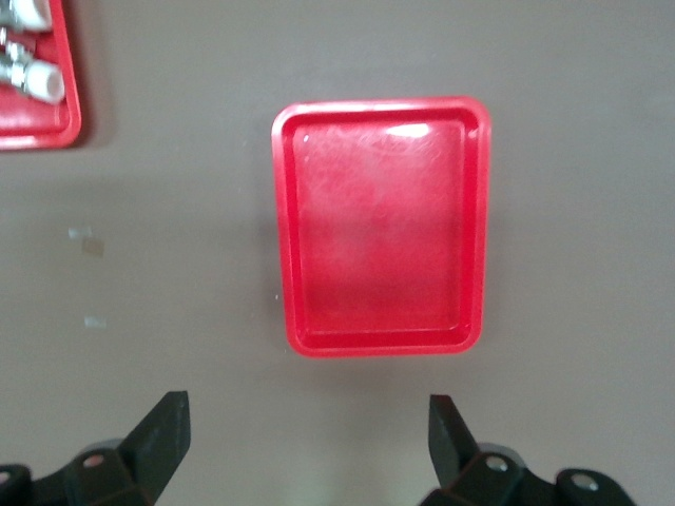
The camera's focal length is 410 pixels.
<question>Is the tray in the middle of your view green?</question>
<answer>No, it's red.</answer>
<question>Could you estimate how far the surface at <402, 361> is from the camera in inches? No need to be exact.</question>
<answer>Approximately 23 inches.</answer>
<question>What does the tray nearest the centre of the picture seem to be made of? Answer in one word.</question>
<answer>Plastic</answer>
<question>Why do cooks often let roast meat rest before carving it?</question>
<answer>Resting helps the meat keep more of its juices when it is cut.</answer>
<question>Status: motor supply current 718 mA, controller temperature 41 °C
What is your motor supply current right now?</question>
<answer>718 mA</answer>
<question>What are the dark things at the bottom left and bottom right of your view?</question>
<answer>They are the black fingers of your gripper.</answer>
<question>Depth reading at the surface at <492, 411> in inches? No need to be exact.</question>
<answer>Approximately 24 inches.</answer>
